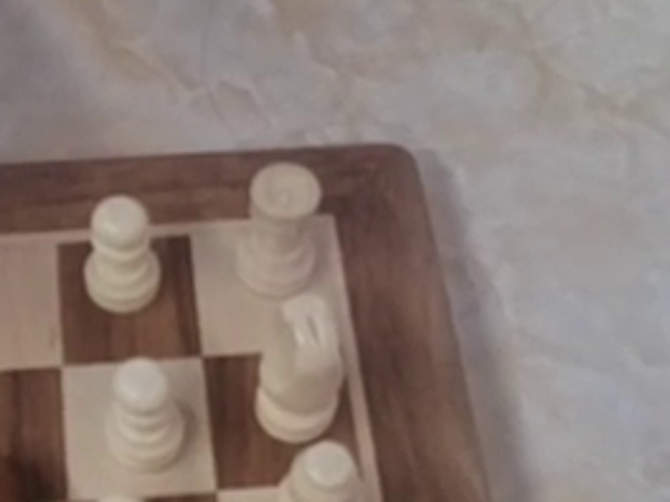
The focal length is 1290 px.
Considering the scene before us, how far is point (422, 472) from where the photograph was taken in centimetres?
26.4

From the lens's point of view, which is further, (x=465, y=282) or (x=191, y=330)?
(x=465, y=282)

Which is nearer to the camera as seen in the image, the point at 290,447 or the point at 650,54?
the point at 290,447

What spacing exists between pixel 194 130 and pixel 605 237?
108 mm

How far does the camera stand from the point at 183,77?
34.3cm

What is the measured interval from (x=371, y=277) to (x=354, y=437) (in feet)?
0.13

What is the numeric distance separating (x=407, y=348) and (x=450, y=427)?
0.065 ft

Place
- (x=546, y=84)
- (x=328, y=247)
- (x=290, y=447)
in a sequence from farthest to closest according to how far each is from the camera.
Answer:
1. (x=546, y=84)
2. (x=328, y=247)
3. (x=290, y=447)

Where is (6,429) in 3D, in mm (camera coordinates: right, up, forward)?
(-67, -37, 257)

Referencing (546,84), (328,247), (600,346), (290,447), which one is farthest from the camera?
(546,84)

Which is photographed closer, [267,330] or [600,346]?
[267,330]

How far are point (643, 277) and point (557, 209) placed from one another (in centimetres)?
2.8

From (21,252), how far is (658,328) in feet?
0.51

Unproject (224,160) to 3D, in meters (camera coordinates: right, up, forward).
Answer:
(-0.025, 0.021, 0.299)

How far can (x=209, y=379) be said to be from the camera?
0.882ft

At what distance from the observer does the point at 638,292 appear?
0.32m

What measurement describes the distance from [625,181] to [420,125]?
0.06m

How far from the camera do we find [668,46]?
367 millimetres

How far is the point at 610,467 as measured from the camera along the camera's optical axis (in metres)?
0.30

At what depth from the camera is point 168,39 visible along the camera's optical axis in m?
0.35

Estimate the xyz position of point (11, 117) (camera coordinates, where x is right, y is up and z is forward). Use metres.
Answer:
(-0.084, 0.035, 0.330)

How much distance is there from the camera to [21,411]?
0.26 metres

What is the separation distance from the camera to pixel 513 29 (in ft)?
1.20
